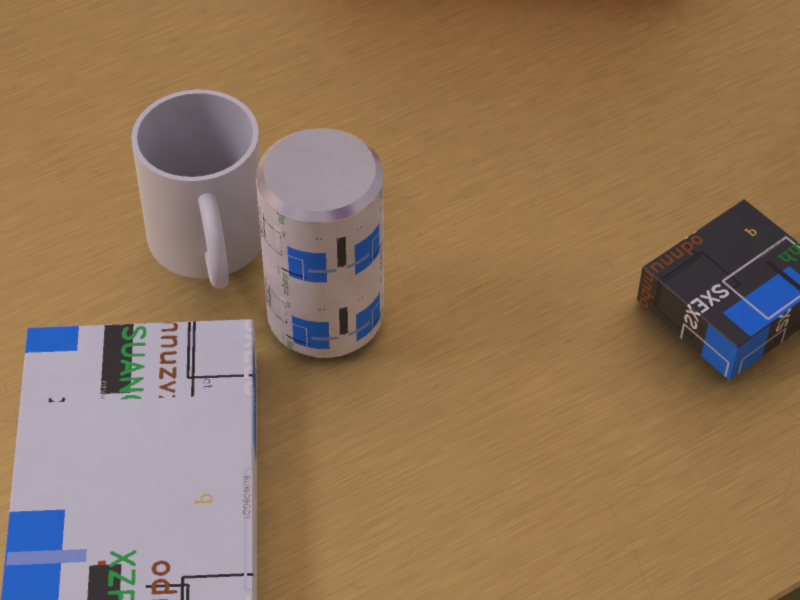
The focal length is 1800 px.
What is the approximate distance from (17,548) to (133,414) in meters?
0.095

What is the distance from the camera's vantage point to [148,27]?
1.170m

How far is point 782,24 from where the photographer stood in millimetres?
1176

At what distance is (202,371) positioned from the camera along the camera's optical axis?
954mm

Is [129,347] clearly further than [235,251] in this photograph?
No

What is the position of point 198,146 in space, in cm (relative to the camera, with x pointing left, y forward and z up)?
(11.8, 104.9, 9.0)

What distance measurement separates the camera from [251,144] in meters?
0.991

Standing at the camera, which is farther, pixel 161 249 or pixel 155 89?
pixel 155 89

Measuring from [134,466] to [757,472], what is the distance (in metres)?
0.328

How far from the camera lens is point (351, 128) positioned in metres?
1.114

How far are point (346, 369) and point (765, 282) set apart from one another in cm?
23.8

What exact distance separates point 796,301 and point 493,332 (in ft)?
0.553

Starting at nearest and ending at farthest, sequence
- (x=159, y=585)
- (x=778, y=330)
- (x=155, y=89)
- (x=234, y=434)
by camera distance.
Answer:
(x=159, y=585) → (x=234, y=434) → (x=778, y=330) → (x=155, y=89)

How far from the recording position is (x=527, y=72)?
1.146 metres

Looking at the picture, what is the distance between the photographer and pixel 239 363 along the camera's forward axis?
0.958m

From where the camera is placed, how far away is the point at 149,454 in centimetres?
92.1

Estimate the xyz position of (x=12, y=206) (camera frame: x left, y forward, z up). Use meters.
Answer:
(0.231, 1.072, 0.056)
